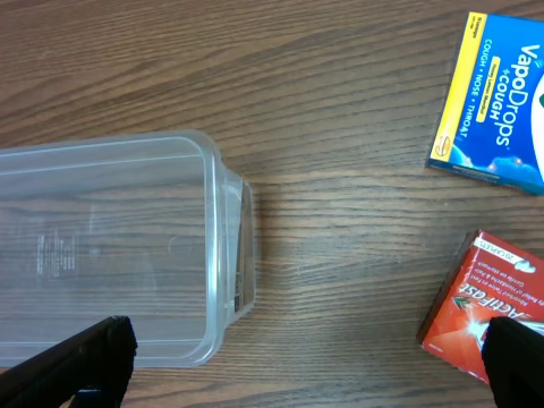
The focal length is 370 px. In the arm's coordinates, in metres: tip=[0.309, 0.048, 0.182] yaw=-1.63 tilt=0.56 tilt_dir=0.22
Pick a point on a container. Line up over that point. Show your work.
Container: pixel (99, 226)
Going straight down, the gripper lands at: (347, 274)
Offset right in the picture ≈ -0.223 m
Offset up in the picture ≈ 0.037 m
Picture right, in the arm's axes = (cos(yaw), sin(yaw)) = (cos(-1.63), sin(-1.63)) = (-0.059, -0.998)
Picture up, in the arm's axes = (-sin(yaw), cos(yaw)) = (0.998, -0.059)
Move = offset right · picture right + offset up · picture up = -0.223 · (-0.059, -0.998) + 0.037 · (0.998, -0.059) = (0.050, 0.220) m
New position = tip + move = (0.309, 0.048) + (0.050, 0.220) = (0.359, 0.268) m
Length of the move = √(0.050² + 0.220²) = 0.226 m
Lined up before the move (within 0.02 m)? 0.226 ≥ 0.02, so no
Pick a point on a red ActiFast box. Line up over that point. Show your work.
Red ActiFast box: pixel (502, 283)
Going straight down, the gripper lands at: (347, 274)
Offset right in the picture ≈ 0.102 m
Offset up in the picture ≈ -0.001 m
Picture right, in the arm's axes = (cos(yaw), sin(yaw)) = (cos(-1.63), sin(-1.63)) = (-0.059, -0.998)
Picture up, in the arm's axes = (-sin(yaw), cos(yaw)) = (0.998, -0.059)
Move = offset right · picture right + offset up · picture up = 0.102 · (-0.059, -0.998) + (-0.001) · (0.998, -0.059) = (-0.007, -0.102) m
New position = tip + move = (0.309, 0.048) + (-0.007, -0.102) = (0.302, -0.054) m
Length of the move = √((-0.007)² + (-0.102)²) = 0.102 m
Lined up before the move (within 0.02 m)? 0.102 ≥ 0.02, so no
